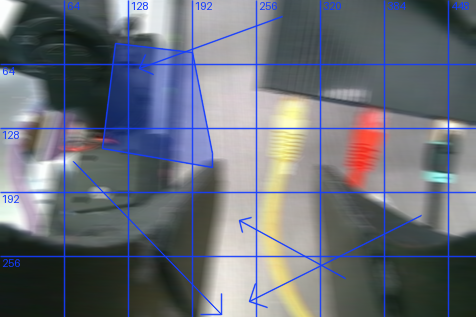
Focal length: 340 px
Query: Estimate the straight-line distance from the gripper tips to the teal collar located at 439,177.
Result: Distance is 10.1 centimeters.
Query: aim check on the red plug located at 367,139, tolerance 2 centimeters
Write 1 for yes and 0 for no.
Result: 0
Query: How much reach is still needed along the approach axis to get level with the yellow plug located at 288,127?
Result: That'd be 2.6 centimeters.
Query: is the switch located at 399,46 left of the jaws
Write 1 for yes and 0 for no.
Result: 0
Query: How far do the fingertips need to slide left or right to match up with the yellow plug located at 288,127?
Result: Maybe 1.1 centimeters right.
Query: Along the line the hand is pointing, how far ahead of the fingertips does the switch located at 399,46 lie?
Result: 5.5 centimeters along the approach axis.
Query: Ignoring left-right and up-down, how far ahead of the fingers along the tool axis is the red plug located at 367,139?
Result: 2.8 centimeters along the approach axis.
